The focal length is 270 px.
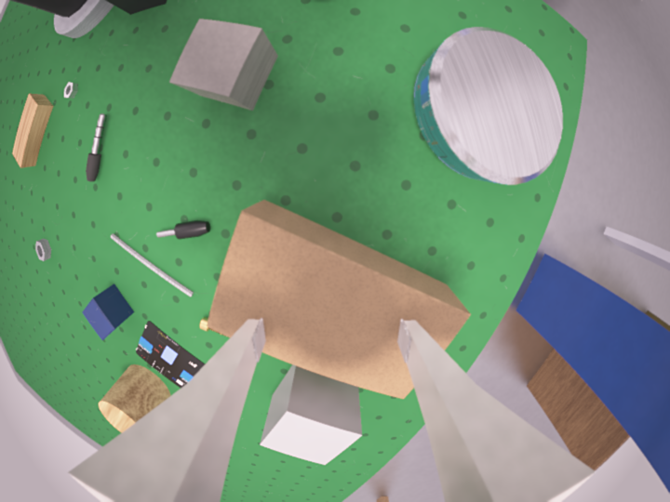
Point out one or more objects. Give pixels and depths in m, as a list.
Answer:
- card [167,356]: 0.188 m
- can [489,107]: 0.099 m
- box [328,299]: 0.124 m
- cube [312,416]: 0.139 m
- plug [187,230]: 0.144 m
- block [107,311]: 0.150 m

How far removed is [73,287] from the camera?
173 millimetres

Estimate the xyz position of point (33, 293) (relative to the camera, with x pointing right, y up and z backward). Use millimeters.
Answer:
(-379, -53, -180)

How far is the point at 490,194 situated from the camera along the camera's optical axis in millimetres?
145

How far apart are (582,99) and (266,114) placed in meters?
1.670

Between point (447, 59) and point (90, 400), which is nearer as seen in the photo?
point (447, 59)

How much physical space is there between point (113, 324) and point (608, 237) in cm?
203.6

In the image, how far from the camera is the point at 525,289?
1149 mm

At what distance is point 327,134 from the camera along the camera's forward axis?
13.7 centimetres

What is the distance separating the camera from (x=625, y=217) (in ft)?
3.284

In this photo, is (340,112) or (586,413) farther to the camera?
(586,413)

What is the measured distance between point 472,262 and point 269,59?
0.171m

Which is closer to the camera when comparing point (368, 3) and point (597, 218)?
point (368, 3)

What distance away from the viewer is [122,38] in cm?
10.9

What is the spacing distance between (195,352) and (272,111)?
0.185 meters

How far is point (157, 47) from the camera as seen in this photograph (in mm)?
116

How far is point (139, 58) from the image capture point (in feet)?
0.383

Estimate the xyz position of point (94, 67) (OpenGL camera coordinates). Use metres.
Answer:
(-0.188, 0.144, -0.114)
